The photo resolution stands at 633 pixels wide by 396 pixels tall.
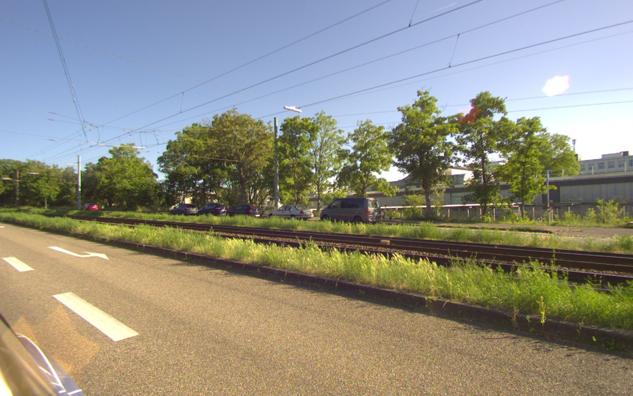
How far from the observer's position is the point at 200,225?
22710 millimetres

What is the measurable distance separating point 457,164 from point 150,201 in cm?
5577

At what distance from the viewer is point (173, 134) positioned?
1778 inches

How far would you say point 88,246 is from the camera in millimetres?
11717

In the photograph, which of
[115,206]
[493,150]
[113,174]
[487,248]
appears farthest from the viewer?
[115,206]

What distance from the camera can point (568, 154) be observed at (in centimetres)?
7820

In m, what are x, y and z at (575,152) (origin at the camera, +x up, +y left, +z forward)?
(10.27, -60.93, 79.09)

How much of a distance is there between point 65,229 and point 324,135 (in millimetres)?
28796

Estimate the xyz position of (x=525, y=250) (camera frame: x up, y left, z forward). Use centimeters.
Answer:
(-147, -609, 978)

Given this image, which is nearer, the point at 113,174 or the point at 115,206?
the point at 113,174

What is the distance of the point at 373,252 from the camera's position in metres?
9.52

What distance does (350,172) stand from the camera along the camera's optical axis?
34013 millimetres

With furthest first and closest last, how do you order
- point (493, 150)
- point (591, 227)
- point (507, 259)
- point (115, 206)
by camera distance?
1. point (115, 206)
2. point (493, 150)
3. point (591, 227)
4. point (507, 259)

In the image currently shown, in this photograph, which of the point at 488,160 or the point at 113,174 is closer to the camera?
the point at 488,160

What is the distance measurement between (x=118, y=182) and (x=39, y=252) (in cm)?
6021

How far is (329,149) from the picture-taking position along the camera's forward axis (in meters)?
42.6

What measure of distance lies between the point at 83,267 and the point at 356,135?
99.3 feet

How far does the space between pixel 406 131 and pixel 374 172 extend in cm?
974

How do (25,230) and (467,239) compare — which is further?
(25,230)

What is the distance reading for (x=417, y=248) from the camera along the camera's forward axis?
10.3 m

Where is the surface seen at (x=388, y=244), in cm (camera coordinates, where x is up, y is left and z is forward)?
(-163, -259, 1203)

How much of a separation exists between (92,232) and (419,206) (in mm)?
26725

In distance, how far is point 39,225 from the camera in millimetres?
20641
